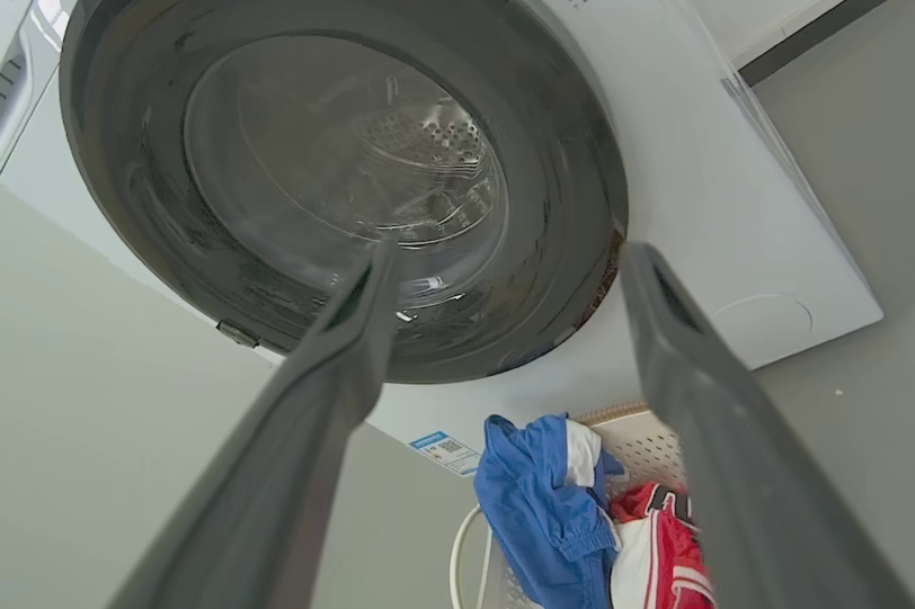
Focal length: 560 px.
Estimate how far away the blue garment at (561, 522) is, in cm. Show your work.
Actual span ≈ 13.2 cm
Opposite edges: (485, 516), (611, 526)
Apparent span = √((611 - 485)² + (526 - 516)²) = 126 px
Depth = focal length · actual span / apparent span = 560 · 13.2 / 126 = 58.7 cm
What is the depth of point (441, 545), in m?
0.837
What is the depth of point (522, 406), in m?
0.704
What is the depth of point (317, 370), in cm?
8.2
